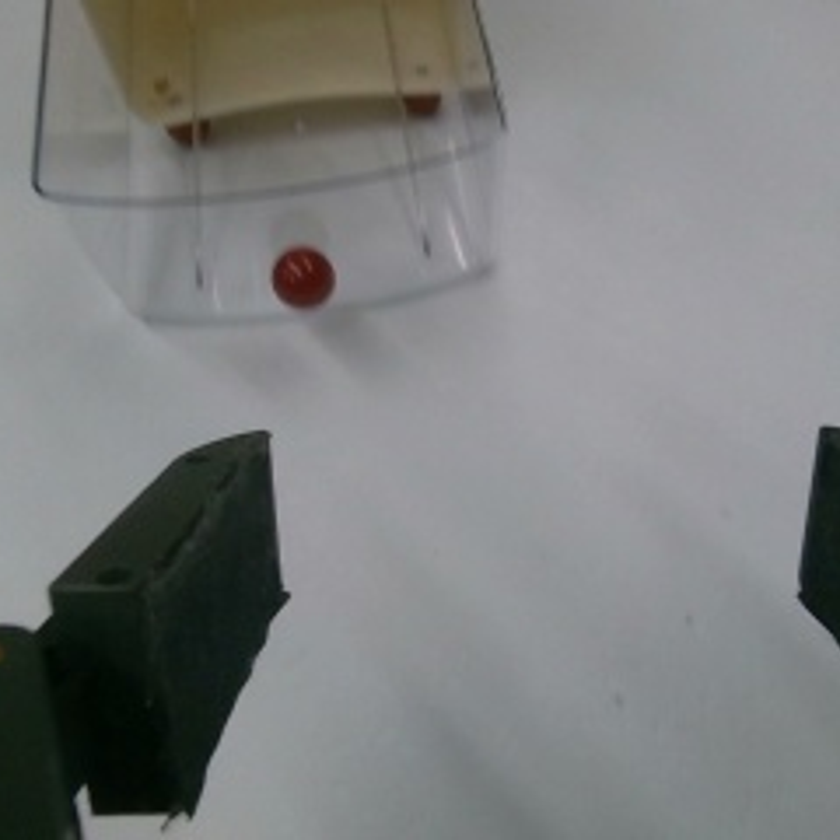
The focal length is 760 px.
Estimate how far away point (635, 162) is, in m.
0.29
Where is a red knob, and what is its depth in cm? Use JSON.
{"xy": [302, 278], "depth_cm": 23.7}
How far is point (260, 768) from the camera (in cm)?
16.5
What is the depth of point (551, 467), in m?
0.21
